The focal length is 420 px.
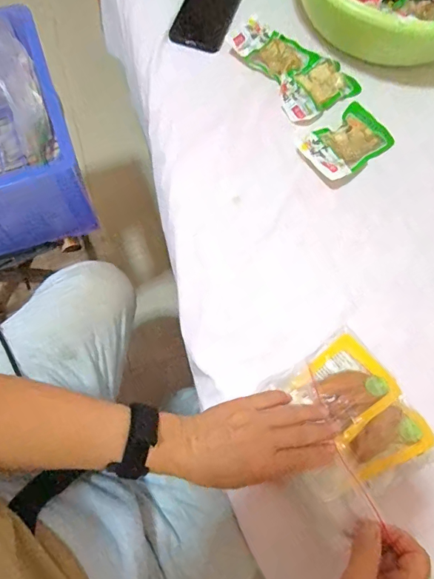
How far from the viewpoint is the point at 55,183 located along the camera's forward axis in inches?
23.50

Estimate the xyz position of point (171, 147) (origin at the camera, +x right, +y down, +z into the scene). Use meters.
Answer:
(-0.064, -0.200, 0.595)

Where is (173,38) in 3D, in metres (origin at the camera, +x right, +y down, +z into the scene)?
(-0.063, -0.365, 0.612)

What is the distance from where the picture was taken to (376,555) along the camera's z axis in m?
0.335

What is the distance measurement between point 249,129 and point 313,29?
174mm

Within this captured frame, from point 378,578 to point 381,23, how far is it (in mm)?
612

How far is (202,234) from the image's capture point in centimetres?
55.1

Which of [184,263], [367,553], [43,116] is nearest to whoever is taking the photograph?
[367,553]

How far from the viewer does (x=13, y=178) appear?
0.553m

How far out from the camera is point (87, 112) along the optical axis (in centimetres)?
122.2

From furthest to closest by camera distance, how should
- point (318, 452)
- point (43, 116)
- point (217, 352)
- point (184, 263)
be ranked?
point (43, 116) > point (184, 263) > point (217, 352) > point (318, 452)

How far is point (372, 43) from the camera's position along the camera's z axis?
0.574m

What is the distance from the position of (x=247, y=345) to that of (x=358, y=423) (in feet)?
0.463

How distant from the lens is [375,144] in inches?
21.89

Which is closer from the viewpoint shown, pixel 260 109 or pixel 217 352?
pixel 217 352

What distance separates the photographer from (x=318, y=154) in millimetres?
538

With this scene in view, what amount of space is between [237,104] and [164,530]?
0.529m

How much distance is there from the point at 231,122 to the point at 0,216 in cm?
35.7

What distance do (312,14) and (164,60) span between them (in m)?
0.213

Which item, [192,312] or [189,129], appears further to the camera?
[189,129]

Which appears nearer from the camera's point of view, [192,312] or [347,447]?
[347,447]

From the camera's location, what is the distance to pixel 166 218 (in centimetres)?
58.5

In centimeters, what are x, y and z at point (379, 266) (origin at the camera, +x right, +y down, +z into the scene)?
(20.0, -2.8, 52.0)
